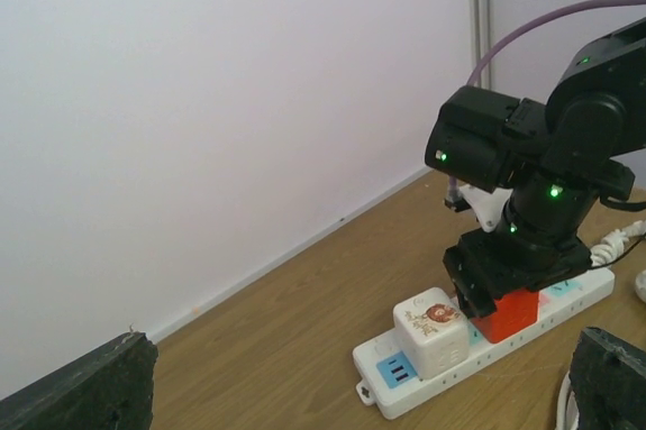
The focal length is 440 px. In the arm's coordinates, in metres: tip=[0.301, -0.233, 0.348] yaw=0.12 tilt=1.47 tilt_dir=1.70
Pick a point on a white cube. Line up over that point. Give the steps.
White cube: pixel (430, 325)
Going straight down, the gripper lands: below the picture
Offset right in the picture ~ 0.028 m
Offset up in the picture ~ 0.225 m
Picture right, in the arm's axes = (cos(yaw), sin(yaw)) = (cos(0.12), sin(0.12)) = (0.993, 0.120)
Picture up, in the arm's axes = (-sin(yaw), cos(yaw)) = (-0.120, 0.993)
Move = offset right * picture right + offset up * picture up = 0.028 * (0.993, 0.120) + 0.225 * (-0.120, 0.993) = (0.001, 0.227) m
Target = tip + move = (0.301, -0.233) + (0.001, 0.227) = (0.302, -0.006) m
Length of the move = sqrt(0.001**2 + 0.227**2) = 0.227 m
Lined up already (within 0.02 m)? 0.227 >= 0.02, so no
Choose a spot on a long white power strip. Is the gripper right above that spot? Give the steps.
Long white power strip: pixel (390, 385)
Going straight down, the gripper lands: below the picture
Offset right in the picture ~ -0.018 m
Offset up in the picture ~ 0.209 m
Picture right, in the arm's axes = (cos(yaw), sin(yaw)) = (cos(0.12), sin(0.12)) = (0.993, 0.120)
Picture up, in the arm's axes = (-sin(yaw), cos(yaw)) = (-0.120, 0.993)
Move = offset right * picture right + offset up * picture up = -0.018 * (0.993, 0.120) + 0.209 * (-0.120, 0.993) = (-0.043, 0.205) m
Target = tip + move = (0.301, -0.233) + (-0.043, 0.205) = (0.258, -0.028) m
Length of the move = sqrt((-0.043)**2 + 0.205**2) = 0.209 m
Lined up (within 0.02 m)? 0.209 >= 0.02, so no
